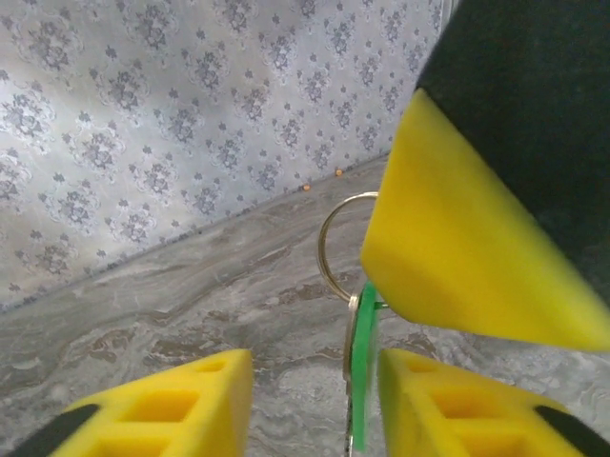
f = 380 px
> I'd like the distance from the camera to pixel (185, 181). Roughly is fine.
The z-distance from the camera to pixel (185, 181) is 58 cm.
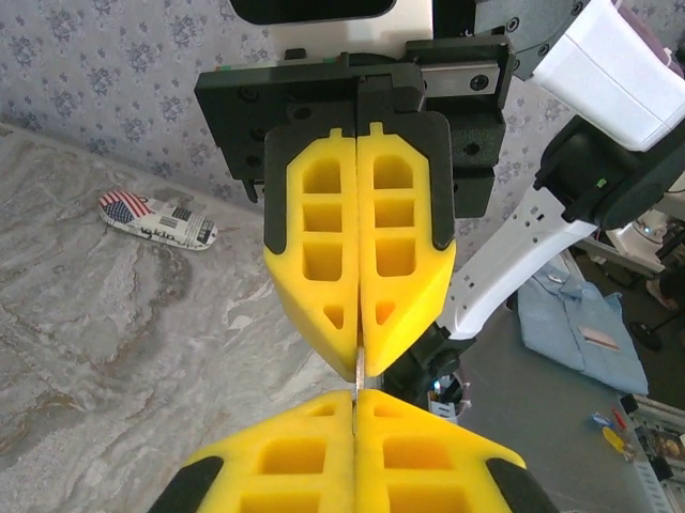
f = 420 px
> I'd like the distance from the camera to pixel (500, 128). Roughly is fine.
The z-distance from the camera to pixel (500, 128) is 15 cm.
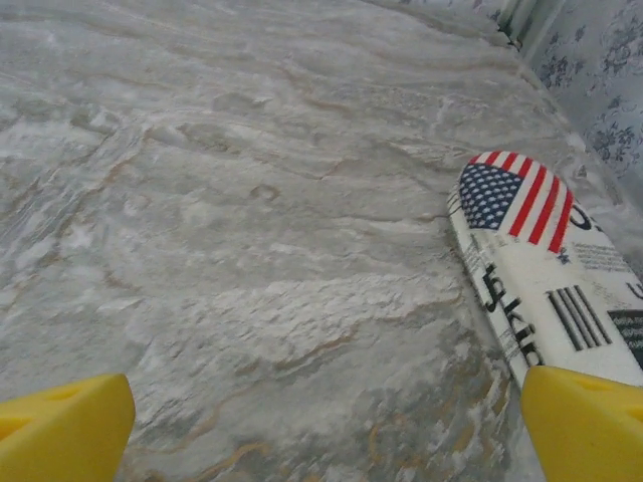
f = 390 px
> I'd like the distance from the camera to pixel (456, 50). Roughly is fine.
The z-distance from the camera to pixel (456, 50) is 34 cm.
